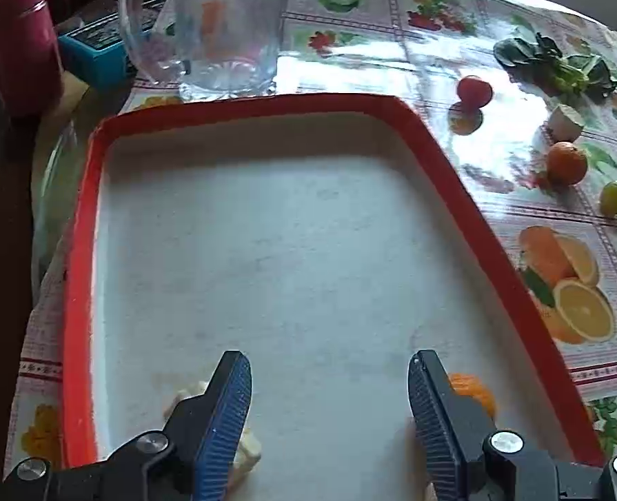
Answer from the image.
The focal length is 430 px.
### Is the spot at pixel (445, 229) more remote from the camera than the spot at pixel (245, 293)?
yes

### Is the spot at pixel (402, 381) more remote from the camera than the spot at pixel (552, 103)?
no

### Determine the distance from the spot at pixel (145, 200) to the spot at pixel (245, 293). Measure in centimeters. No need to be exact. Don't use digits.
nine centimetres

